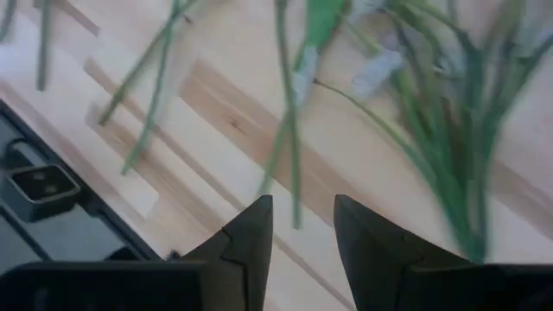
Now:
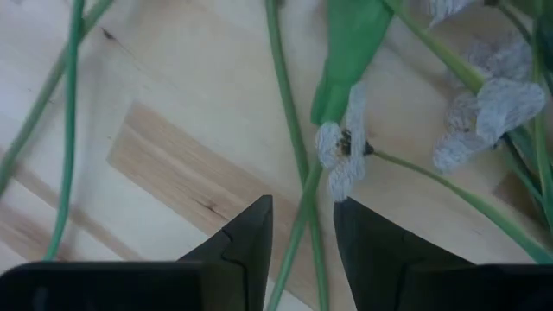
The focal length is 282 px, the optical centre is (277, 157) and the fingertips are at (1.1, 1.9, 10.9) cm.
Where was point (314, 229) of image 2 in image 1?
[293, 143]
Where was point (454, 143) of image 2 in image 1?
[364, 75]
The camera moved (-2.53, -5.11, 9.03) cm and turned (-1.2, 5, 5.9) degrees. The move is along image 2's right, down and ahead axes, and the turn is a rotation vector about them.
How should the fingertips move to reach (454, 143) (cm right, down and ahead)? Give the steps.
In image 1: (364, 75)
Lens distortion: small
Without the rotation = (364, 75) rotated by (1.2, -5, -5.9) degrees = (329, 63)
Parallax in x = 329 − 454 = -125 px
Pixels from centre = 329 − 277 = 52 px
Depth = (focal length × move right − pixels from centre × move ahead) ÷ parallax = (282 × (-2.53) − 52 × 9.03) ÷ (-125) = (-713.46 − 469.56) ÷ (-125) = -1183.02 ÷ (-125) = 9.5 cm
Right of the camera = (x − centre x) × depth ÷ focal length = (454 − 277) × 9.5 ÷ 282 = 6.0 cm
Down from the camera = (y − centre y) × depth ÷ focal length = (143 − 157) × 9.5 ÷ 282 = -0.5 cm
From the fingertips = (right, down, depth) − fingertips = (6.0, -0.5, 9.5) − (1.1, 1.9, 10.9) = (4.9, -2.4, -1.4) cm
Between the fingers? no
